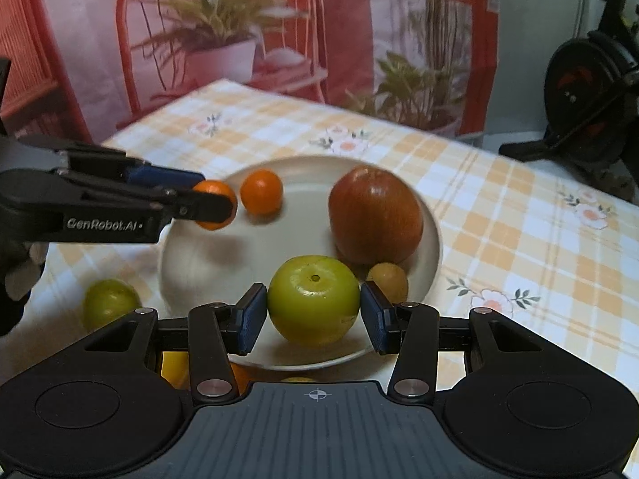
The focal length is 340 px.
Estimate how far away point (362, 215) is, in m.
0.202
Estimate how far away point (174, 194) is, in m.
0.175
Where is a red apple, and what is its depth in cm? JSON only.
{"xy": [374, 216], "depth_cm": 19.9}
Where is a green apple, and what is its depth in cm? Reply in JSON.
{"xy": [314, 301], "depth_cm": 13.0}
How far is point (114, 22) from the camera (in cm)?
47.3
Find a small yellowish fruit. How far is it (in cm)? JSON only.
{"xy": [390, 281], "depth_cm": 18.8}
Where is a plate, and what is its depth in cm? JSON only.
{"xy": [433, 252], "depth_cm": 20.5}
